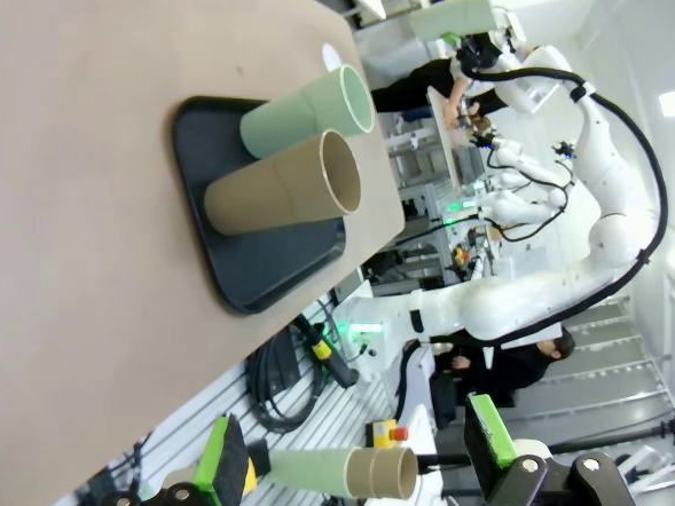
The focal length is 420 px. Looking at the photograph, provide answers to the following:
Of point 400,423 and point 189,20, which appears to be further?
point 400,423

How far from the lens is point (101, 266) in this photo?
1.041ft

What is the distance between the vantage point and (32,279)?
0.839 ft

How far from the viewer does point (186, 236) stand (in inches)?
16.31

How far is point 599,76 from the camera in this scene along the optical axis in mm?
4018

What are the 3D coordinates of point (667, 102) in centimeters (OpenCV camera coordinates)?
(263.3, -121.1, 241.1)

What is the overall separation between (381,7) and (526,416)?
388.0 centimetres

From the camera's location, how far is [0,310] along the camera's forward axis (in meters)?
0.227

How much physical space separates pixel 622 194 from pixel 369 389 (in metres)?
0.776

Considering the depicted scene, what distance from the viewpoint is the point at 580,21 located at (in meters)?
3.808

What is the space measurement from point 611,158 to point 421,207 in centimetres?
189.9

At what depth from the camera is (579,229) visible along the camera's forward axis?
14.361ft

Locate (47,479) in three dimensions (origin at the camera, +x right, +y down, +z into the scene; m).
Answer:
(-0.216, 0.168, 0.223)

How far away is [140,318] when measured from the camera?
34.5cm

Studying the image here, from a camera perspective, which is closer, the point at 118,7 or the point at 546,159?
the point at 118,7

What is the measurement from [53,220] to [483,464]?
1.094 ft

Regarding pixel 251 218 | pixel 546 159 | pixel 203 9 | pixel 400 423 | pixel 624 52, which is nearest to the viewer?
pixel 251 218

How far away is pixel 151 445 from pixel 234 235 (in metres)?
0.295

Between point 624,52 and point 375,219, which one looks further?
point 624,52

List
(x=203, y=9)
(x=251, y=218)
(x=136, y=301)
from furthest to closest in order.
1. (x=203, y=9)
2. (x=251, y=218)
3. (x=136, y=301)

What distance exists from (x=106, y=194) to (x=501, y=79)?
0.781 meters

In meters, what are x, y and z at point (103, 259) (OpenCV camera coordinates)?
(-0.200, 0.005, 0.320)

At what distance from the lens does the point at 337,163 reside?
43.6cm
